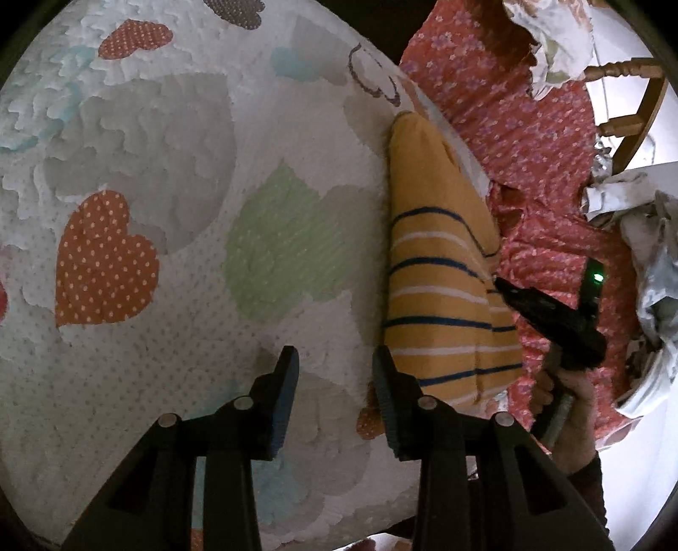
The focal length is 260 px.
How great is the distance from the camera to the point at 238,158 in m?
0.129

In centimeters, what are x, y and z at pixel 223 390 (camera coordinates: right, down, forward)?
(-5.3, 4.9, 10.6)

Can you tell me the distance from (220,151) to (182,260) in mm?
66

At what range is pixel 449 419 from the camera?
0.066 metres

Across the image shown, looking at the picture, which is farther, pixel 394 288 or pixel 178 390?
pixel 394 288

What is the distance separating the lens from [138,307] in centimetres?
8.7

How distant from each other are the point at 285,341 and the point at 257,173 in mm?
96

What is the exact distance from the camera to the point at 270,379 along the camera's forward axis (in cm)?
9.2

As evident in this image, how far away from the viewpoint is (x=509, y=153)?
0.481 m

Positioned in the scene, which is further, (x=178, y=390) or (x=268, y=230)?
(x=268, y=230)

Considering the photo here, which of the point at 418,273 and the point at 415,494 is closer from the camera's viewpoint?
the point at 418,273

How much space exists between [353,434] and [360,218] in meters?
0.156

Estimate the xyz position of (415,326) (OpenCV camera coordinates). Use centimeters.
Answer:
(5.1, 2.7, 16.4)

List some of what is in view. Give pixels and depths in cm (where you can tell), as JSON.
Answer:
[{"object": "yellow striped garment", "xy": [441, 293], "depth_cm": 16.9}, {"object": "white quilt", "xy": [178, 237], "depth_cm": 10.3}, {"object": "wooden chair", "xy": [650, 107]}, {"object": "red floral cover", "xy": [547, 140]}]

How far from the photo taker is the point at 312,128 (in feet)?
0.560

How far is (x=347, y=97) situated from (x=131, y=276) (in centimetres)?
24.0

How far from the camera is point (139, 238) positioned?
9.0cm

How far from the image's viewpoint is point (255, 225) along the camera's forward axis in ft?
0.433
